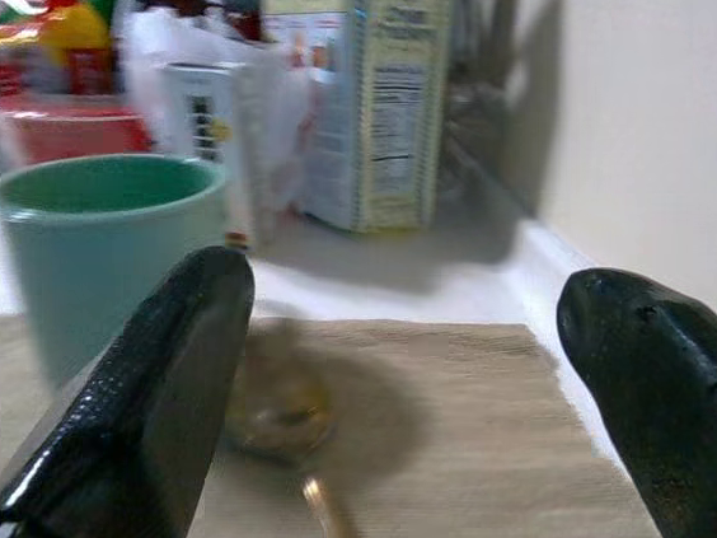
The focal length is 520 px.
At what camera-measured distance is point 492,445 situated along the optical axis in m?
0.174

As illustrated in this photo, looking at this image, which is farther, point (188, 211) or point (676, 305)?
point (188, 211)

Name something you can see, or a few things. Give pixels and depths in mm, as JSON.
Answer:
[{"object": "small golden spoon", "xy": [280, 424], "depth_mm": 177}]

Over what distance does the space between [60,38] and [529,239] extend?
37.0cm

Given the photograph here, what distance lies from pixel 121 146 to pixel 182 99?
6.3 centimetres

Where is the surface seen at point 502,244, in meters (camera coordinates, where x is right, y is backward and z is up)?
(0.092, -0.323, 0.015)

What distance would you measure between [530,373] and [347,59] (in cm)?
20.4

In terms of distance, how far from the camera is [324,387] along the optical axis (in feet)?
0.654

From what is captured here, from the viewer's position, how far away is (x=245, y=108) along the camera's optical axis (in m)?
0.282

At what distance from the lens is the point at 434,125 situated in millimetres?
335

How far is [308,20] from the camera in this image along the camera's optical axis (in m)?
0.319

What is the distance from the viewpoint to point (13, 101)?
342 mm

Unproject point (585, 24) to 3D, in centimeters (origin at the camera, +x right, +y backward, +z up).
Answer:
(11.3, -24.7, 12.2)

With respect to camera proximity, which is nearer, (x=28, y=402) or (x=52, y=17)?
(x=28, y=402)

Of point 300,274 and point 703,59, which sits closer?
point 703,59

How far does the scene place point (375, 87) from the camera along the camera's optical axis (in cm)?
30.7

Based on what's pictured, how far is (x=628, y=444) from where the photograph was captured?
8.0 cm

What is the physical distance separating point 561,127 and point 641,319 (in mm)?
226
